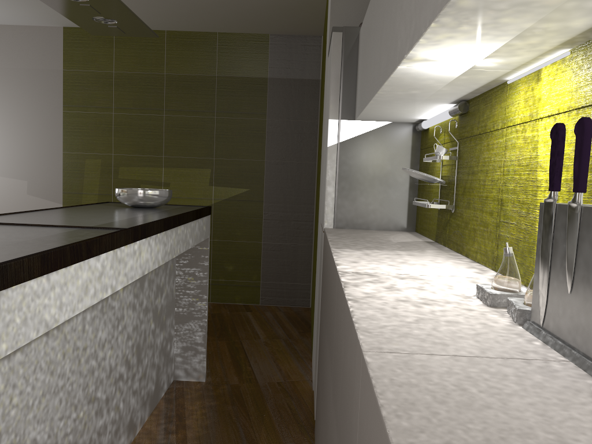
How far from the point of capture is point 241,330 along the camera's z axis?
14.6 feet

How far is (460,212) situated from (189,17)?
3705 millimetres

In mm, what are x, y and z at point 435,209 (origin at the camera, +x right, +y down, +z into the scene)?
(602, -54, 2210)

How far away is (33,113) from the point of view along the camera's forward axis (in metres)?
5.23

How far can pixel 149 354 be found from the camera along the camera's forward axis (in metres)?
2.76

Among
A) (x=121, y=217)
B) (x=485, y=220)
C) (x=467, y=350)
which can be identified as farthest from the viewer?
(x=121, y=217)

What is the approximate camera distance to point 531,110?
1.29 meters

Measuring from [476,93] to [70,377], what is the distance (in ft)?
5.60

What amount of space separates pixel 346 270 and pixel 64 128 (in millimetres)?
4706

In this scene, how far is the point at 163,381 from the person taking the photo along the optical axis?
121 inches

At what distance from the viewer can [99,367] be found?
209 centimetres

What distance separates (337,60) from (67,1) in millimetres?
1225

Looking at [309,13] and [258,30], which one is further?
[258,30]

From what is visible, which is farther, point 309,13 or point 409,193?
point 309,13

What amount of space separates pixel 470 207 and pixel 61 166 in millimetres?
4668

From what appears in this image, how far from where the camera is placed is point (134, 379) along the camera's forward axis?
2528 mm

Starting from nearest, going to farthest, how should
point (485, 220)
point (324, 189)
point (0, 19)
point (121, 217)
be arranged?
point (485, 220), point (121, 217), point (324, 189), point (0, 19)

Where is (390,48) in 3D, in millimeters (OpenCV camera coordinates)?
(270, -495, 1467)

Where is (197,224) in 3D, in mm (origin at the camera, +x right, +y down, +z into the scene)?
(-551, 11, 2865)

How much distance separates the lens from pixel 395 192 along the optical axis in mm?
2590

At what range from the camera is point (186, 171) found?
525cm

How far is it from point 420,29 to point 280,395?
257 centimetres

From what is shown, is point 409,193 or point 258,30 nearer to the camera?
point 409,193
